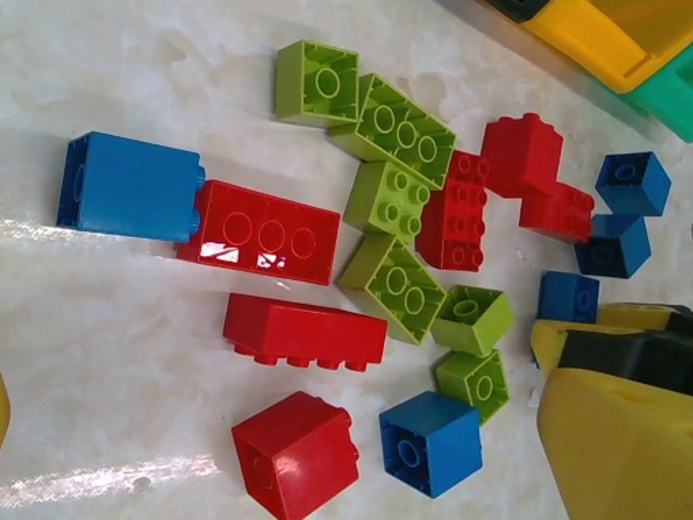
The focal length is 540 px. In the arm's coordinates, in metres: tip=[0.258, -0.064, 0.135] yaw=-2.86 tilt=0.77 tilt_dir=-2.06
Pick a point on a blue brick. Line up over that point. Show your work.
Blue brick: at (633, 185)
Going straight down, the gripper lands at: (82, 308)
Gap right in the picture ~ 0.369 m
Gap up in the picture ~ 0.064 m
Picture right, in the arm's axes = (cos(yaw), sin(yaw)) = (cos(-2.86), sin(-2.86)) = (-0.961, -0.278)
Picture up, in the arm's axes = (-sin(yaw), cos(yaw)) = (0.278, -0.961)
Move = gap right * picture right + gap up * picture up = 0.369 * (-0.961, -0.278) + 0.064 * (0.278, -0.961) = (-0.337, -0.164) m
New position = tip + move = (0.258, -0.064) + (-0.337, -0.164) = (-0.079, -0.228) m
Length of the move = sqrt((-0.337)**2 + (-0.164)**2) = 0.375 m
Lined up before moving (within 0.02 m)? 0.375 >= 0.02, so no
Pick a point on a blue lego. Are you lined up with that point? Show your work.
Blue lego: at (128, 187)
Going straight down, the gripper lands at: (82, 308)
Gap right in the picture ~ 0.004 m
Gap up in the picture ~ 0.043 m
Picture right, in the arm's axes = (cos(yaw), sin(yaw)) = (cos(-2.86), sin(-2.86)) = (-0.961, -0.278)
Picture up, in the arm's axes = (-sin(yaw), cos(yaw)) = (0.278, -0.961)
Move = gap right * picture right + gap up * picture up = 0.004 * (-0.961, -0.278) + 0.043 * (0.278, -0.961) = (0.008, -0.042) m
New position = tip + move = (0.258, -0.064) + (0.008, -0.042) = (0.266, -0.106) m
Length of the move = sqrt(0.008**2 + (-0.042)**2) = 0.043 m
Lined up (within 0.02 m)? 0.043 >= 0.02, so no
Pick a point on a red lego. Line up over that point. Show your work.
Red lego: at (297, 452)
Going straight down, the gripper lands at: (82, 308)
Gap right in the picture ~ 0.075 m
Gap up in the picture ~ -0.057 m
Picture right, in the arm's axes = (cos(yaw), sin(yaw)) = (cos(-2.86), sin(-2.86)) = (-0.961, -0.278)
Picture up, in the arm's axes = (-sin(yaw), cos(yaw)) = (0.278, -0.961)
Move = gap right * picture right + gap up * picture up = 0.075 * (-0.961, -0.278) + (-0.057) * (0.278, -0.961) = (-0.088, 0.034) m
New position = tip + move = (0.258, -0.064) + (-0.088, 0.034) = (0.170, -0.030) m
Length of the move = sqrt((-0.088)**2 + 0.034**2) = 0.094 m
Lined up before moving (within 0.02 m)? 0.094 >= 0.02, so no
